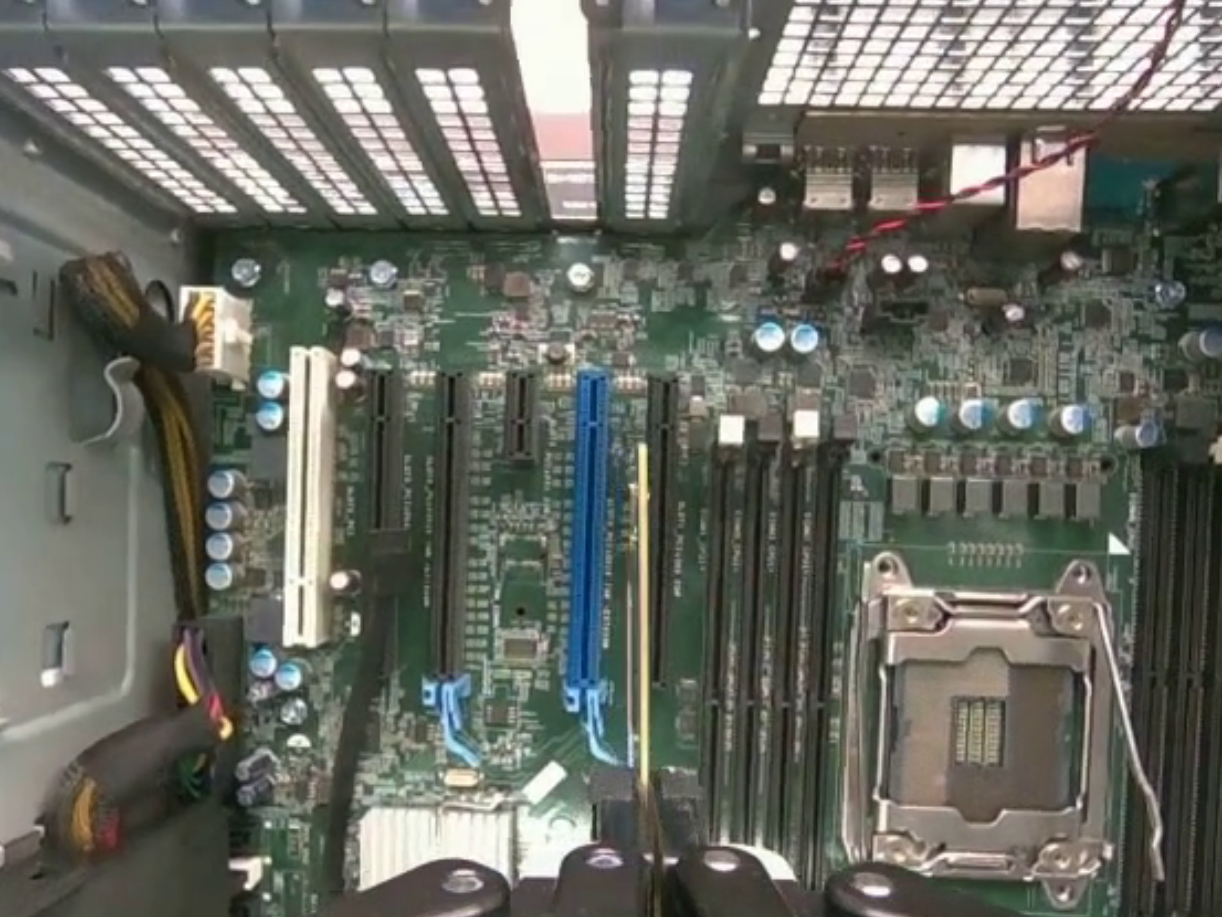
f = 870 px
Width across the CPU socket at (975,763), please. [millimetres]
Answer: 76
